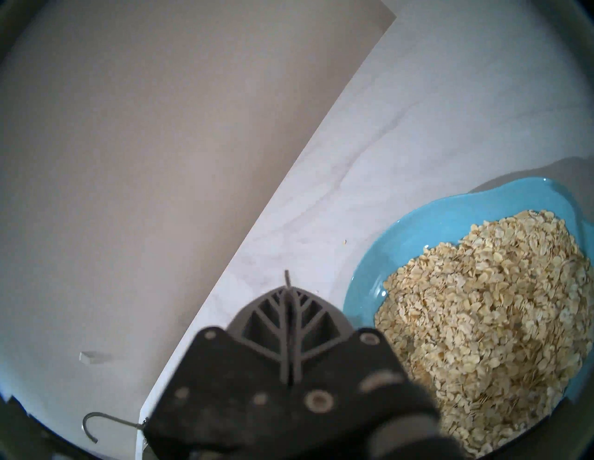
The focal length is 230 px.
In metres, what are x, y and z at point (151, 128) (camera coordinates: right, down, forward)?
(-0.485, -0.339, 0.711)

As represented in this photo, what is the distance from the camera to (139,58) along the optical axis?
60.8 cm

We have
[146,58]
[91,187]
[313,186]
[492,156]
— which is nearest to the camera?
[492,156]

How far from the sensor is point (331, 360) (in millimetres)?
64

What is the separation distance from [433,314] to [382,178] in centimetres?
23.3

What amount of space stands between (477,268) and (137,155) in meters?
0.94

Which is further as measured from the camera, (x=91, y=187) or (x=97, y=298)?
(x=97, y=298)

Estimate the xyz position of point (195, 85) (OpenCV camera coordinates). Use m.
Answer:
(-0.330, -0.477, 0.699)

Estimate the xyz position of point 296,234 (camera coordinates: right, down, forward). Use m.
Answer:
(0.008, 0.016, 0.509)

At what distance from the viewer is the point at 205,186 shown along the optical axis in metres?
0.84

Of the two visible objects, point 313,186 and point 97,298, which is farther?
point 97,298

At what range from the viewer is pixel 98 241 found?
0.79 m

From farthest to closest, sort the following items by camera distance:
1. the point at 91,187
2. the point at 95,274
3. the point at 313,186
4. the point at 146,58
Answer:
1. the point at 95,274
2. the point at 91,187
3. the point at 146,58
4. the point at 313,186

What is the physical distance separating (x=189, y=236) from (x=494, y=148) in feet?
3.10

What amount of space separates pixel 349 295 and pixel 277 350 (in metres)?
0.18

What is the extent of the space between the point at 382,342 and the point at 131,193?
95.1 centimetres

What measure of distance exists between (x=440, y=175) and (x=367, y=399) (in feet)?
0.96

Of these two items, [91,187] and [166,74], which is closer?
[166,74]

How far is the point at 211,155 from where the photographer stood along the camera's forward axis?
803 mm

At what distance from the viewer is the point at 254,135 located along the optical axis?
81.7 centimetres

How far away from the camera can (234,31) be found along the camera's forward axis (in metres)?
0.66

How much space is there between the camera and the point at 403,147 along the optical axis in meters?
0.35

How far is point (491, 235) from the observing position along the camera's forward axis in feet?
0.55
